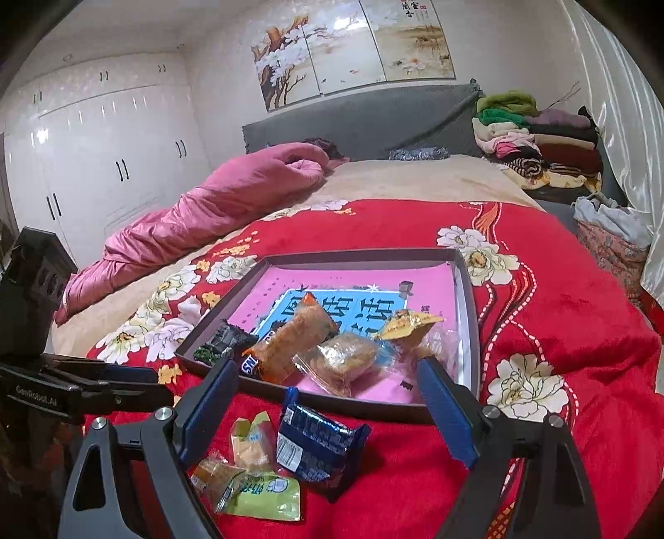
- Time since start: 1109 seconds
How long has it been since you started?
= It has been 1109 seconds since I started.
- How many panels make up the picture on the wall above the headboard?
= There are three panels.
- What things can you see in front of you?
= A bed, blankets, a tray, wrapped snacks, white wardrobes, wall art, folded clothes and a curtain.
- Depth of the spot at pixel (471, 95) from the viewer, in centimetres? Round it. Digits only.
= 127
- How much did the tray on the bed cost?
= I can't tell the tray's price from what I see.
